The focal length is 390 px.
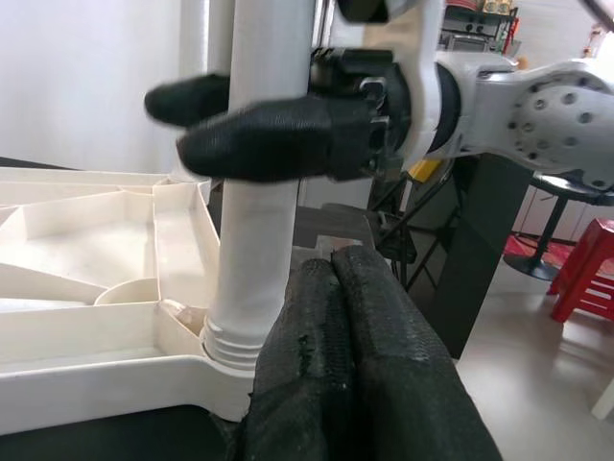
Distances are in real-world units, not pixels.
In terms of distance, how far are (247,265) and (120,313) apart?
0.103 meters

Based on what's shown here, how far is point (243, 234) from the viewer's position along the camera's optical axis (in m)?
0.202

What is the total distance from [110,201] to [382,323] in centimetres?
41.2

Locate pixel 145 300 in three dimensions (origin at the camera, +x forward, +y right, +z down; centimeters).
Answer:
(28.7, -12.2, 5.1)

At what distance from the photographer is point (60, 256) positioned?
343 mm

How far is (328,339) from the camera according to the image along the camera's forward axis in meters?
0.064

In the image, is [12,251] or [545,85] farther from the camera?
[12,251]

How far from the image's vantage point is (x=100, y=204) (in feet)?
1.325

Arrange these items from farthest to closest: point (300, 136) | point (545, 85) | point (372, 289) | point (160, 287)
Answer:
point (160, 287) > point (545, 85) > point (300, 136) > point (372, 289)

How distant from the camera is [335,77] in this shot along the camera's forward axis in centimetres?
16.7

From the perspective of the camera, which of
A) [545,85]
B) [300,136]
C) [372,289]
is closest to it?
[372,289]

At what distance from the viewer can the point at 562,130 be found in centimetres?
19.4

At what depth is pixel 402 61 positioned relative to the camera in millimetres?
179

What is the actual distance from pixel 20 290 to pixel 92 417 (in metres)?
0.126

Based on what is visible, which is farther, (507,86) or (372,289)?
(507,86)

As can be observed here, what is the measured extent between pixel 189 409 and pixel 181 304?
6.9cm

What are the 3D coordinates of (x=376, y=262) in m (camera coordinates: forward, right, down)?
(0.085, 0.014, 0.007)

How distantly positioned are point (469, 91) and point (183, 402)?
23.6 centimetres

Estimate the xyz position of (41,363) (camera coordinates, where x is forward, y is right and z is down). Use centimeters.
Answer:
(23.3, -16.2, 8.0)

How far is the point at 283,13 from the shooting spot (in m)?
0.150

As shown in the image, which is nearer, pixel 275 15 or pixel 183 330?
pixel 275 15

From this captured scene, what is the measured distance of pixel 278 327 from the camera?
0.220ft

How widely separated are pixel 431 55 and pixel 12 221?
38.9cm
